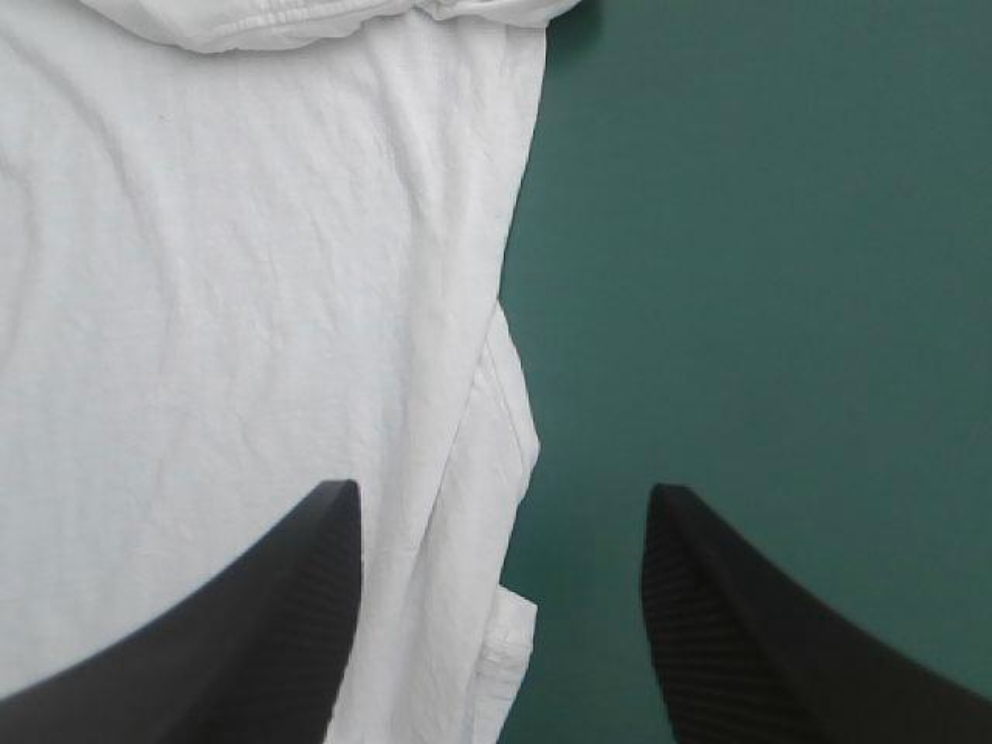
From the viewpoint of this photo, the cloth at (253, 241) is 14.6 in away.
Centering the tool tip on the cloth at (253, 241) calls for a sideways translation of 4.7 in to the left.
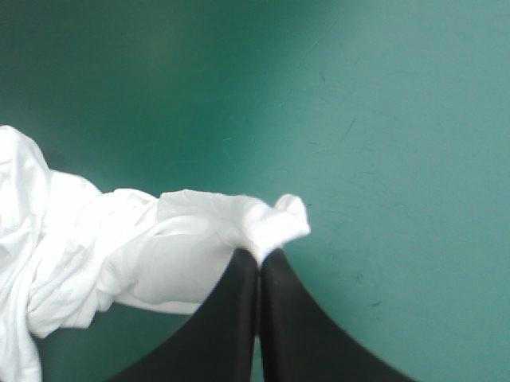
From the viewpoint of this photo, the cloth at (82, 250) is 11.8 in away.
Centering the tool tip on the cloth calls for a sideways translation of 5.2 in to the left.
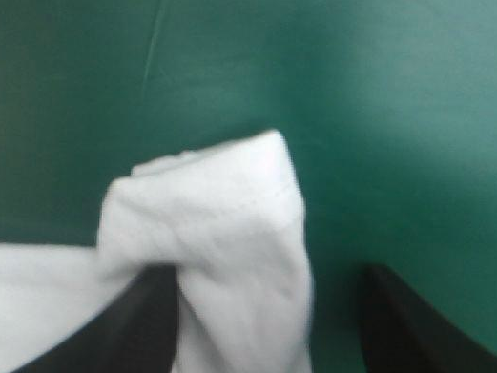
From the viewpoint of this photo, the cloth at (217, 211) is 4.2 in away.
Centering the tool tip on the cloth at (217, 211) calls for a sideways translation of 0.5 in to the left.
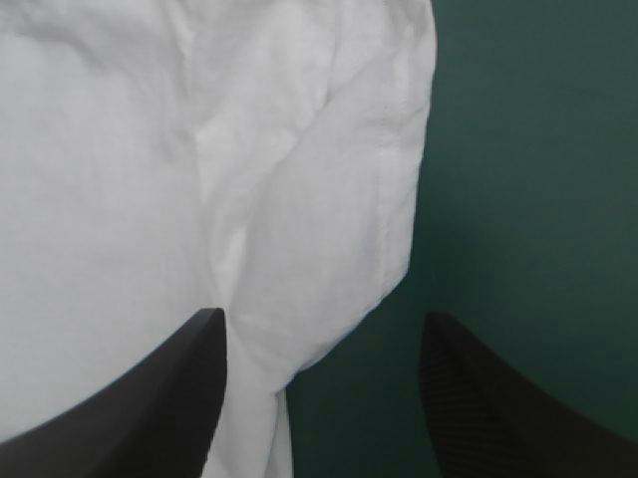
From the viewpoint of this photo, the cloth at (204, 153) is 9.2 in away.
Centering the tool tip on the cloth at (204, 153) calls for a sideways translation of 2.2 in to the left.
